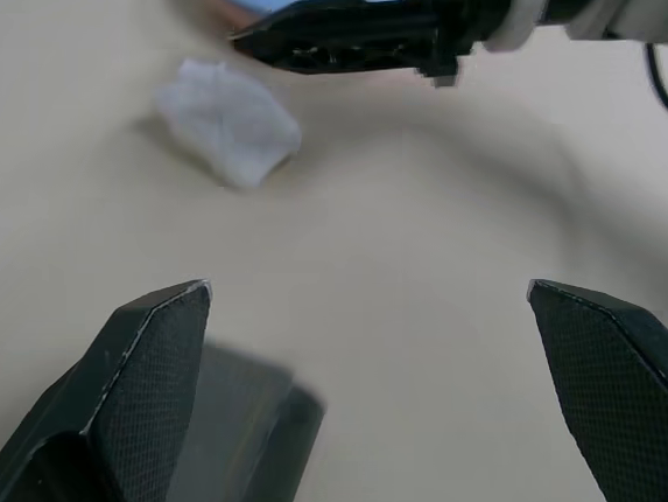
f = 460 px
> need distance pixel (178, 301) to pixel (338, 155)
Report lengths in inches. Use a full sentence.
The 3D distance between pixel (178, 301) and pixel (338, 155) comes to 7.5 inches.
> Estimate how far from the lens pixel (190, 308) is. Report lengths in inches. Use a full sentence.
From where the picture was taken, pixel (190, 308) is about 3.5 inches away.
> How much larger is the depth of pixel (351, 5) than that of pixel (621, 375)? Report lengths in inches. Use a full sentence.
Along the optical axis, pixel (351, 5) is offset behind pixel (621, 375) by 4.6 inches.
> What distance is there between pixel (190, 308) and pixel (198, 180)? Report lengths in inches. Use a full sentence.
As the crow flies, pixel (190, 308) to pixel (198, 180) is 6.3 inches.
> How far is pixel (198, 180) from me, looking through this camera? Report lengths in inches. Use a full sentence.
The scene depth at pixel (198, 180) is 9.4 inches.
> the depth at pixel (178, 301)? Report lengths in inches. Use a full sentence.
The distance between the lens and pixel (178, 301) is 3.3 inches.
